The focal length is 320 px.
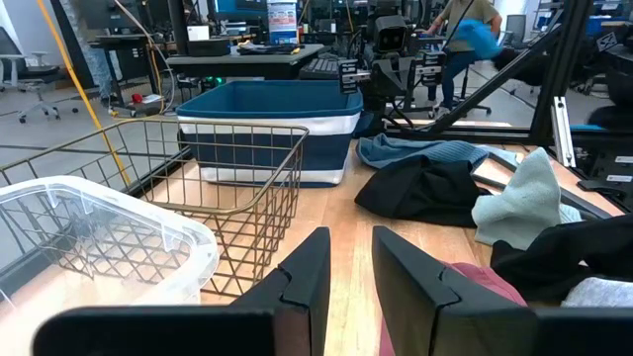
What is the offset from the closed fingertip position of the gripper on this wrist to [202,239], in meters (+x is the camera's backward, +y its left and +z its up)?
(-0.054, 0.070, -0.011)

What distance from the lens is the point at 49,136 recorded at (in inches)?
139.12

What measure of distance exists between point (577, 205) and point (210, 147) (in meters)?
0.54

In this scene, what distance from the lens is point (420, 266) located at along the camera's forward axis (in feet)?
0.24

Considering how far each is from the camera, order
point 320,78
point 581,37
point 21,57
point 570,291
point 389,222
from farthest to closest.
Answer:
point 21,57
point 320,78
point 581,37
point 389,222
point 570,291

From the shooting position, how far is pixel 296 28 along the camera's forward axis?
1182 millimetres

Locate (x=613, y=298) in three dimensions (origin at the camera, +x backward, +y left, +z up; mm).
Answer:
(-255, -237, -94)

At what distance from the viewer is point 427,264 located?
76mm

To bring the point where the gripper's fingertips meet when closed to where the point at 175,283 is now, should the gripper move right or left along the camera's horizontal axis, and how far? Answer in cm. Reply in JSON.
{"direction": "left", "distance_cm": 7.5}

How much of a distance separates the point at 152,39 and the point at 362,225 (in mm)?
4624

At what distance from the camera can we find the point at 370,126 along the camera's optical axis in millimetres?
731

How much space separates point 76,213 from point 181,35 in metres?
1.07

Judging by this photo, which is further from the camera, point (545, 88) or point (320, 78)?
point (320, 78)

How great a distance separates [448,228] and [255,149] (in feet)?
0.97

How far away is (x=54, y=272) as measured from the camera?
35.9cm

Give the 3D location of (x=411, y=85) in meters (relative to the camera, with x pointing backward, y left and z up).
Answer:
(-0.527, -0.153, 0.158)

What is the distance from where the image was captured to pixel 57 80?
4851mm

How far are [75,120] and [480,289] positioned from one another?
521.3 cm

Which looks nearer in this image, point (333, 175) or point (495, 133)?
point (333, 175)

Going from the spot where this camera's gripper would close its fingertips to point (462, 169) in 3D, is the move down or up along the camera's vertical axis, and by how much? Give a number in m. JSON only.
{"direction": "up", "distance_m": 0.035}

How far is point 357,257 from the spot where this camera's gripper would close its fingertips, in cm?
27.8

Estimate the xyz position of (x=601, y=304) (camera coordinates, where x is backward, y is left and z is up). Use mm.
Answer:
(-261, -232, -101)

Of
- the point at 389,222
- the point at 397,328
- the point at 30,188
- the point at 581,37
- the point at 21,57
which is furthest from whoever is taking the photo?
the point at 21,57

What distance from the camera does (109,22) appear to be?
157.59 inches

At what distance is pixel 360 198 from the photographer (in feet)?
1.50

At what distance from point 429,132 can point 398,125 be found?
0.07 m
